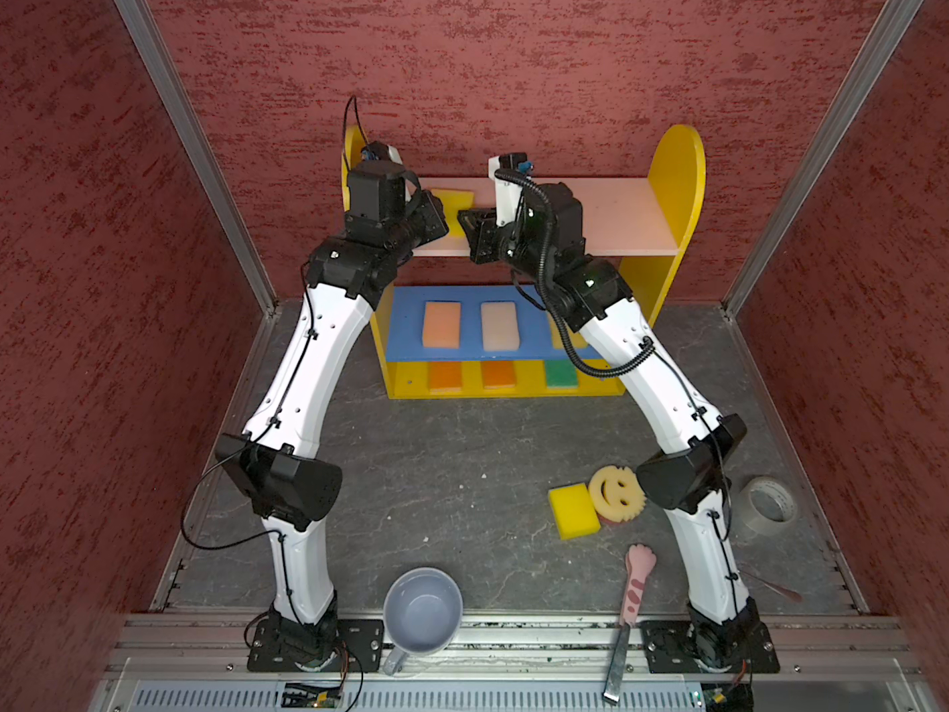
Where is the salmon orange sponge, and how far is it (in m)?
(443, 321), 0.972 m
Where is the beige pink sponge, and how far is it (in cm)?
(501, 331), 97.5 cm
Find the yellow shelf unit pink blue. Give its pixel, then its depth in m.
(434, 340), 0.947 m
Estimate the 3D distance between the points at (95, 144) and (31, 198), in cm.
15.6
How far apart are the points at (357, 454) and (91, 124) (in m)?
0.679
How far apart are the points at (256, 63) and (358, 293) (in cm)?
59.6
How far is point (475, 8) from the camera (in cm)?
76.7
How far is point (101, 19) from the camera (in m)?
0.724
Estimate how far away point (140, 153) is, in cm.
80.3
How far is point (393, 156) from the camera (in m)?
0.667
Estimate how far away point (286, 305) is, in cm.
124.3
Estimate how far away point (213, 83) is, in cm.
86.9
